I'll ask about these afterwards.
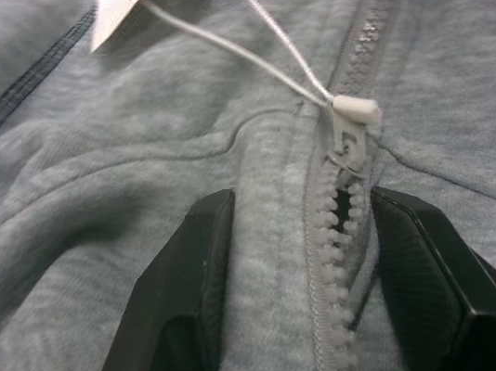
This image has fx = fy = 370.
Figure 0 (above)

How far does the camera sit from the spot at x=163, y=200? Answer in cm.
Roughly 10 centimetres.
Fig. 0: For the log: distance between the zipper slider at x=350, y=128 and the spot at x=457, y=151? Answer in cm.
I get 3 centimetres.
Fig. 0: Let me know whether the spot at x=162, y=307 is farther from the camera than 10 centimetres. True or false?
False.
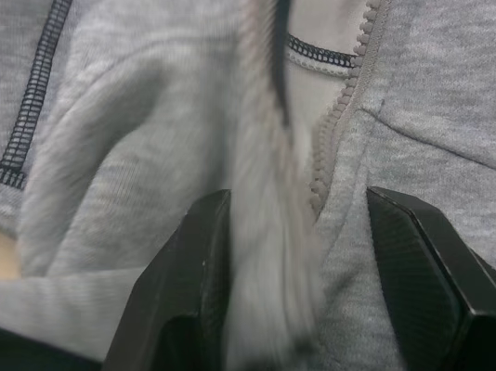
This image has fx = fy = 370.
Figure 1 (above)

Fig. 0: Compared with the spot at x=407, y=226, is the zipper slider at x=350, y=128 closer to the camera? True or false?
False.
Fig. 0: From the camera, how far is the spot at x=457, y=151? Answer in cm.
Roughly 10 centimetres.
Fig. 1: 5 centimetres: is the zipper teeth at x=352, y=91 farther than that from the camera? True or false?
True.
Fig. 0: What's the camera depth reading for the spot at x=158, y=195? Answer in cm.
10 centimetres, roughly.
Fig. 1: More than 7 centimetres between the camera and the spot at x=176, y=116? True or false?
True.
